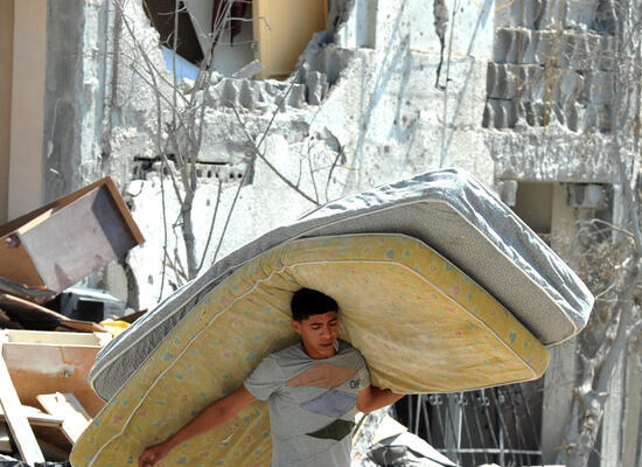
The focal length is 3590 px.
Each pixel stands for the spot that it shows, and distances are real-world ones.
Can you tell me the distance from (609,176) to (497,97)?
6.07 feet

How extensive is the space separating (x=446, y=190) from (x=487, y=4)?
20.1 meters

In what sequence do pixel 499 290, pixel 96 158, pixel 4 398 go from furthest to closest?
pixel 96 158 → pixel 4 398 → pixel 499 290

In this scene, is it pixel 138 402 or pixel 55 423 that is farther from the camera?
pixel 55 423

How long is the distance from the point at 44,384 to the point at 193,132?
4677 millimetres

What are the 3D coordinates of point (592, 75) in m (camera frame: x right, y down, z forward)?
(2.54, -1.48, 33.70)

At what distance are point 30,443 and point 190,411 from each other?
6.80m

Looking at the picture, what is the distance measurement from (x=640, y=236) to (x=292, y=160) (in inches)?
114

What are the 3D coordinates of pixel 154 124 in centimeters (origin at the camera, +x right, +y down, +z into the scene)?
(-127, -84, 2747)

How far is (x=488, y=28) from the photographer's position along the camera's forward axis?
3225 centimetres

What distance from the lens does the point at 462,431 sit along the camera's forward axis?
33.7 meters

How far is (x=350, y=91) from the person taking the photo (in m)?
30.2

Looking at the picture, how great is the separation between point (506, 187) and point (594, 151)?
1177 mm

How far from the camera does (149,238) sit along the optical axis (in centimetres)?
2745

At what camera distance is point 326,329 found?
1252cm

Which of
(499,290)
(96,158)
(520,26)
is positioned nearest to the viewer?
(499,290)

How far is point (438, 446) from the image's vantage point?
33.8m

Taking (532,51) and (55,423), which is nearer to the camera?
(55,423)

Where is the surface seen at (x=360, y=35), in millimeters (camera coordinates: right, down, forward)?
(331, -1677, 30481)

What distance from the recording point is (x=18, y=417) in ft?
67.4

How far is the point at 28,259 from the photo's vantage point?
24.1 metres

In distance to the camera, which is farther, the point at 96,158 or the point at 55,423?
the point at 96,158

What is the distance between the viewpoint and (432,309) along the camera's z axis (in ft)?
41.4
